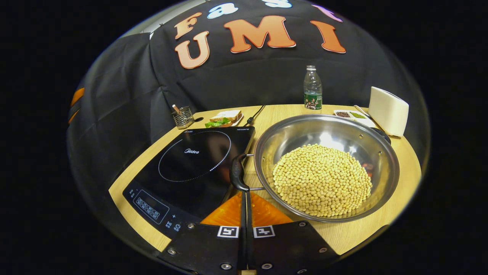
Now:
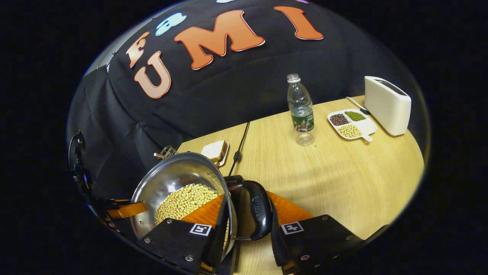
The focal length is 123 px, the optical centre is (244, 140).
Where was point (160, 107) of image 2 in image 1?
[188, 77]
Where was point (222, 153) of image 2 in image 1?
[237, 117]
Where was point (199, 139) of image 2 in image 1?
[212, 111]
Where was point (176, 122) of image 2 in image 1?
[197, 94]
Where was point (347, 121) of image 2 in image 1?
[349, 116]
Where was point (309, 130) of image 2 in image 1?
[317, 109]
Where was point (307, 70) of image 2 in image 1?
[324, 76]
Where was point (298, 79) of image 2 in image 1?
[314, 68]
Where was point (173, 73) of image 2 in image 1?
[212, 51]
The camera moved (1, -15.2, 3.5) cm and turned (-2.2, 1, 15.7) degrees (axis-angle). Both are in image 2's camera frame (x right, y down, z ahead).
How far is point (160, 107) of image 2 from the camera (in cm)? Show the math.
In image 1: (188, 77)
Lens distortion: too large to triangulate
Depth by eye: about 61.4 cm
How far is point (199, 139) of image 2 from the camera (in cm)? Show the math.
In image 1: (212, 111)
Lens distortion: too large to triangulate
Depth by eye: about 64.8 cm
